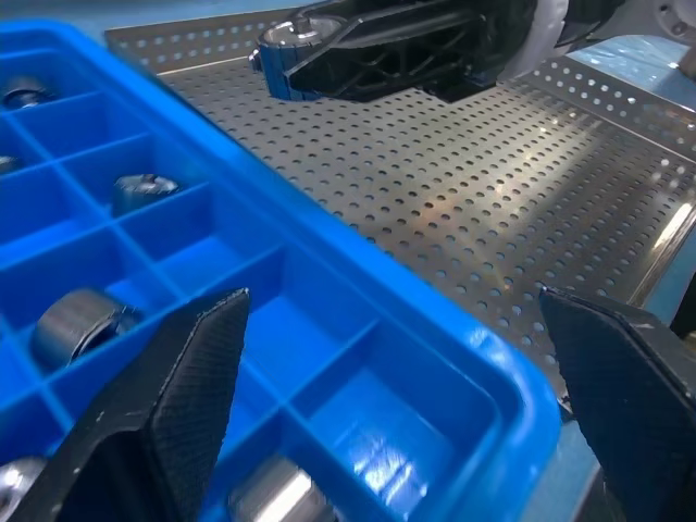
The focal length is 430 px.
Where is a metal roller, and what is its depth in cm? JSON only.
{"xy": [85, 318], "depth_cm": 16.0}
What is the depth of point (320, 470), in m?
0.147
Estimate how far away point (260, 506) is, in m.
0.129
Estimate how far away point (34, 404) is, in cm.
13.5
